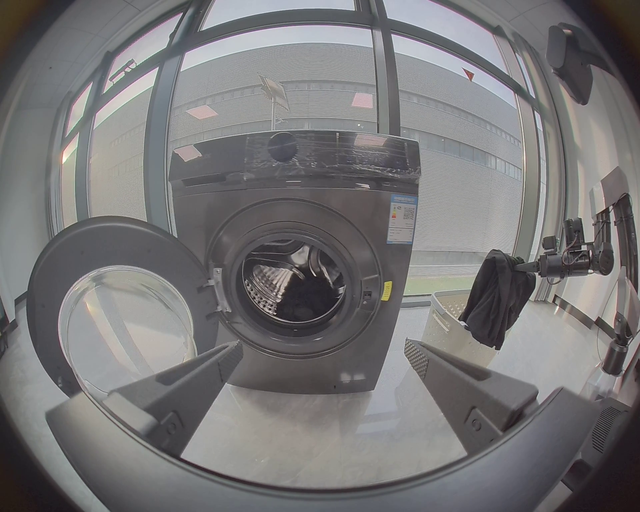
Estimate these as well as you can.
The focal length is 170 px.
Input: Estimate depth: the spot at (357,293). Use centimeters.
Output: It's roughly 41.8 cm from the lens.
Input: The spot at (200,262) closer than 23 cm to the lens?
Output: no
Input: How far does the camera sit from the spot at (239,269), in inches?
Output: Around 15.8 in.
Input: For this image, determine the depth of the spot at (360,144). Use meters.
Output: 0.307 m.
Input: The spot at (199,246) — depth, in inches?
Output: That's 14.6 in.
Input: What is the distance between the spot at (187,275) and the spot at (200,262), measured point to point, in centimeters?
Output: roughly 4.6 cm
